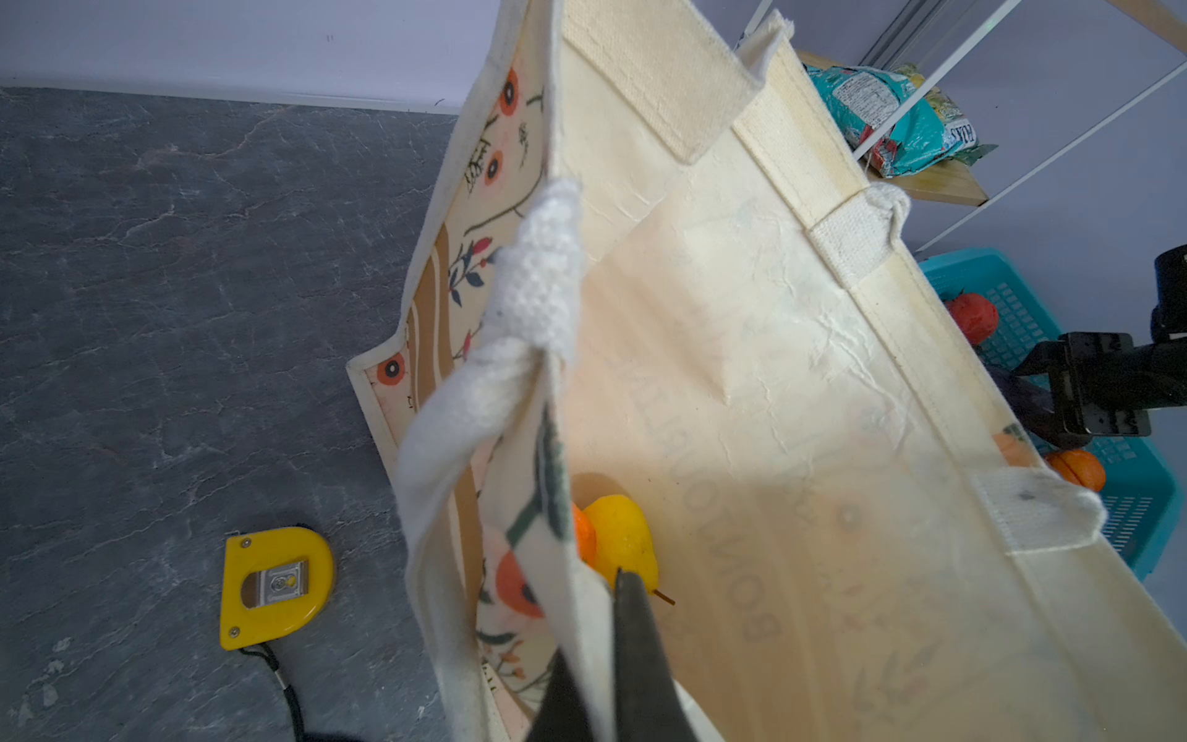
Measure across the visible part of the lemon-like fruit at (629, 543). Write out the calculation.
Real size: about 3.9 cm
Edges: (597, 548), (652, 540)
Size in pixels = sqrt((652 - 597)^2 + (548 - 540)^2) = 56 px
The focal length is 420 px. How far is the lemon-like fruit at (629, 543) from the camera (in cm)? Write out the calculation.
Distance = focal length * real size / size in pixels = 420 * 3.9 / 56 = 29.2 cm
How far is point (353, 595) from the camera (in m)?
0.28
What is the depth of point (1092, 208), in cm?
54.1
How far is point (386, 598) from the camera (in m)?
0.28
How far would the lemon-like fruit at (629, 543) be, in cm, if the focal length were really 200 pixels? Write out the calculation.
Distance = focal length * real size / size in pixels = 200 * 3.9 / 56 = 13.9 cm
